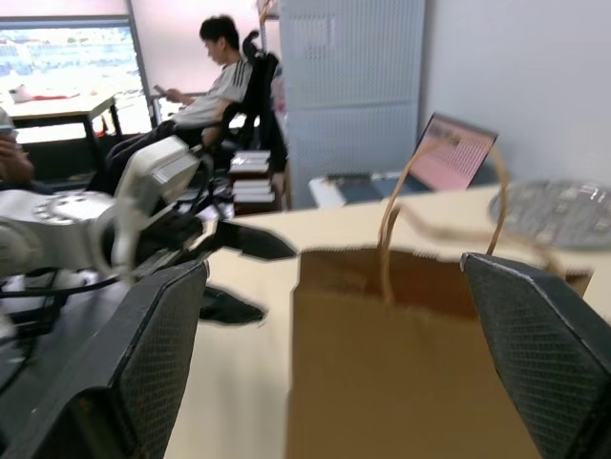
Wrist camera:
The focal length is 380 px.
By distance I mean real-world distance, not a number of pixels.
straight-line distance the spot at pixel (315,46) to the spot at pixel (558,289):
1150 millimeters
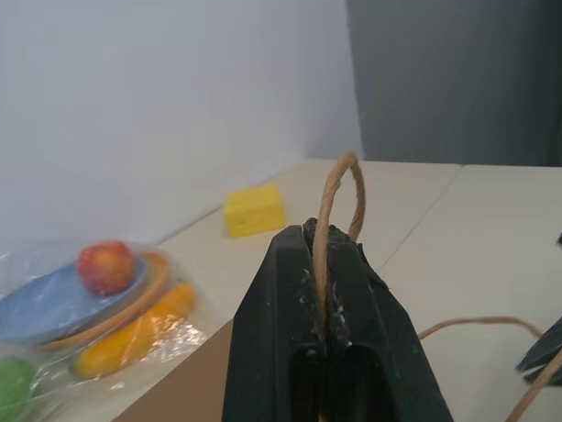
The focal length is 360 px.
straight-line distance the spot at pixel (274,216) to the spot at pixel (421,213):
231 millimeters
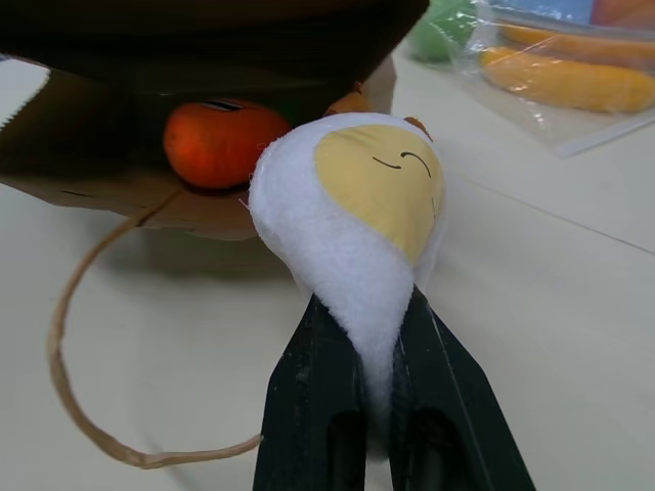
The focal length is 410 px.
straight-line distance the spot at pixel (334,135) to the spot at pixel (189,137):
119 millimeters
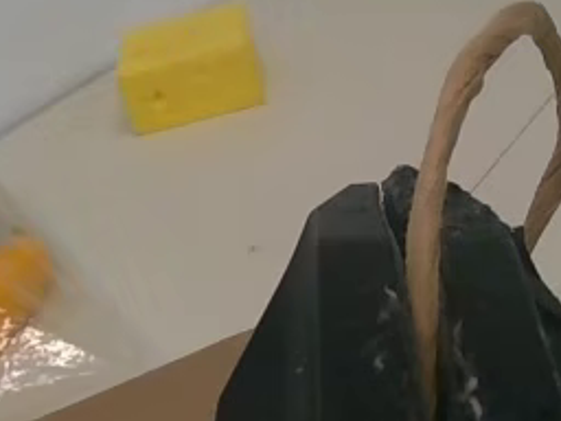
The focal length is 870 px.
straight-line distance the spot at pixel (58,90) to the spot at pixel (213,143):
205 millimeters
